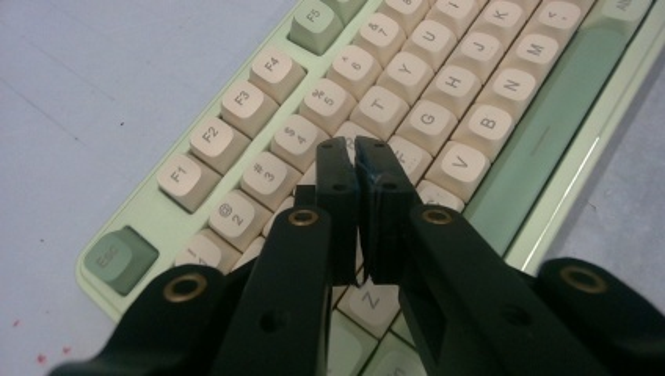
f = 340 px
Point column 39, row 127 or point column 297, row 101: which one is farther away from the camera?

point column 39, row 127

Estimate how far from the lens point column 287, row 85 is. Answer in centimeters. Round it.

14 cm

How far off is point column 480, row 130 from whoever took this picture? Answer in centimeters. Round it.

12 cm

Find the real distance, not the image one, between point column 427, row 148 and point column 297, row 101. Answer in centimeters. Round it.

6 cm

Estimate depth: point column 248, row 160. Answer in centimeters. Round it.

13 cm

